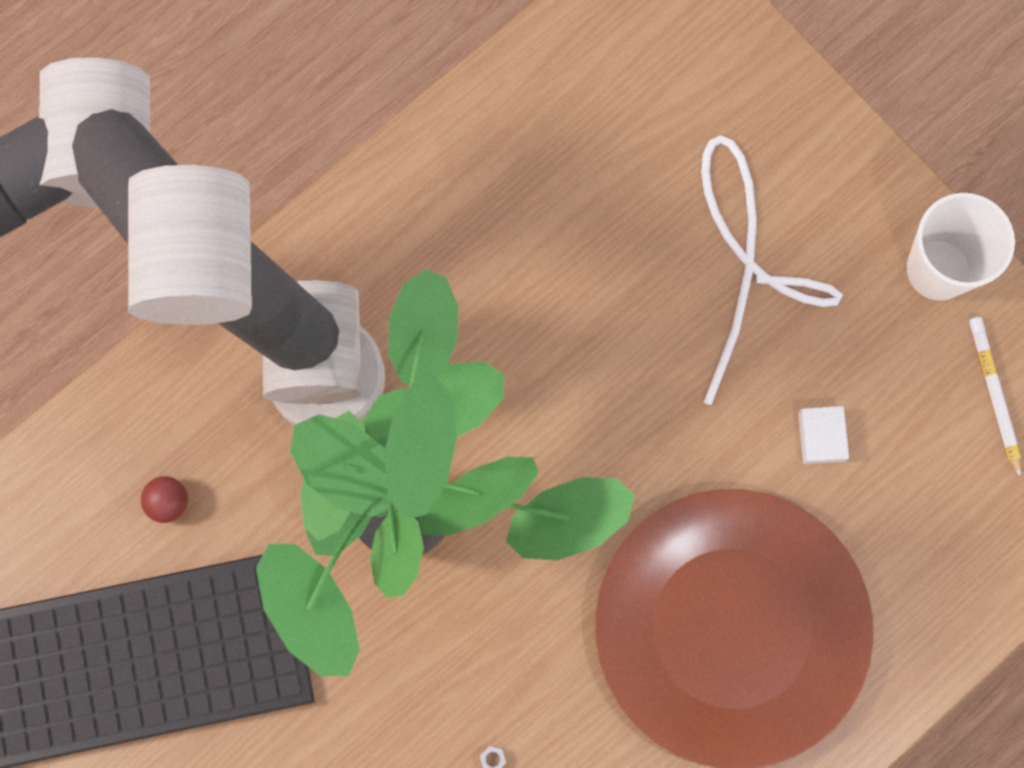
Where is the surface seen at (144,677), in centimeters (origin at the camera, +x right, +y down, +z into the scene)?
(-30.5, 24.3, 147.7)

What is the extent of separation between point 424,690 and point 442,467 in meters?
0.369

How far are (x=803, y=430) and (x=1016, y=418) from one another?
189 mm

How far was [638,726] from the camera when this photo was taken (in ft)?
4.829

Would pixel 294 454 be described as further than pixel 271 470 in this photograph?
No

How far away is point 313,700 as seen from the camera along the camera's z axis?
1.479 meters

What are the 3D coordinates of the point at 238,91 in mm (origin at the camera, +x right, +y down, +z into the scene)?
(-377, -404, 2458)

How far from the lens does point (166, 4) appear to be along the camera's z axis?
2482 millimetres

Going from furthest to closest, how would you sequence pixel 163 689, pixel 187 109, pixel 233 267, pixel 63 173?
pixel 187 109 > pixel 163 689 > pixel 63 173 > pixel 233 267

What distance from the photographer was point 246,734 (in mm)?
1485

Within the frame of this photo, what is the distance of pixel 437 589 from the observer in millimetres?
1510

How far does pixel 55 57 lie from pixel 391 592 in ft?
5.008

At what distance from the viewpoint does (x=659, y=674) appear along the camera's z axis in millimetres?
1492

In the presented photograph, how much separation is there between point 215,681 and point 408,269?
39.1 centimetres

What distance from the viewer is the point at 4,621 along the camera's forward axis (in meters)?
1.485

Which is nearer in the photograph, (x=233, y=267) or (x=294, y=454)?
(x=233, y=267)

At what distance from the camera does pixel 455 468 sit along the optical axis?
1531 millimetres

